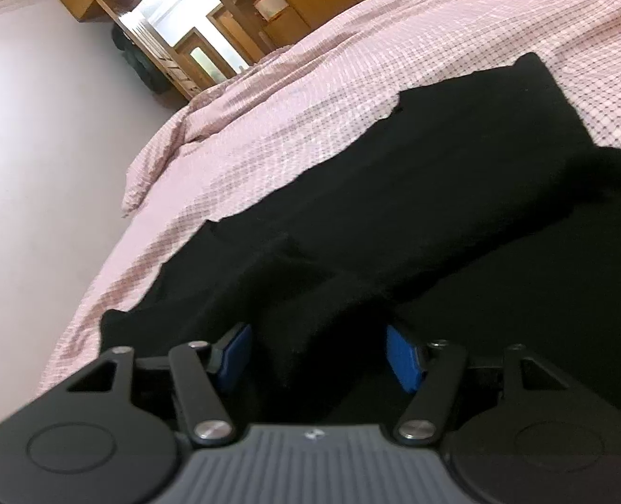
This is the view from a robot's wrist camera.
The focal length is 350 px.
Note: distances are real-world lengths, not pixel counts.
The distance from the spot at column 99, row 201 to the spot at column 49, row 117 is 0.69 meters.
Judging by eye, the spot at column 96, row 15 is 2.20 meters from the camera.
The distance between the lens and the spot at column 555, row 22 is 0.21 meters.
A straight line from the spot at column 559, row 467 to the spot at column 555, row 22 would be 0.36 meters long.
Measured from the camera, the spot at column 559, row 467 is 0.04 meters away.
